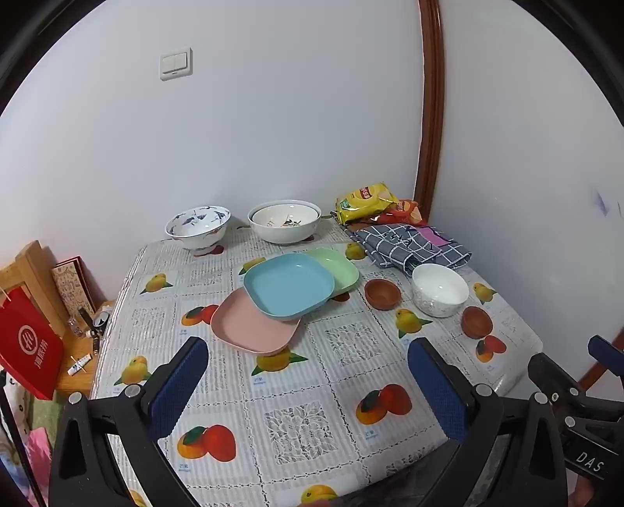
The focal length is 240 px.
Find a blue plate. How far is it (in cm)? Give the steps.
Position in the image: (287, 286)
Endpoints: (253, 302), (325, 268)
Span in pixels = √((325 − 253)² + (302 − 268)²) = 80 px
True span ≈ 13.9 cm
Distance from the camera = focal length × true span ÷ span in pixels = 240 × 13.9 ÷ 80 = 41.7 cm
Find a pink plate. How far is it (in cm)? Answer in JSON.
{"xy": [237, 323], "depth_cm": 39.8}
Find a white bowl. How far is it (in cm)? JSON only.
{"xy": [440, 291], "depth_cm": 44.1}
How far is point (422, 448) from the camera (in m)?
0.221
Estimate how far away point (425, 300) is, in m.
0.385
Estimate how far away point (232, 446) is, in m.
0.231
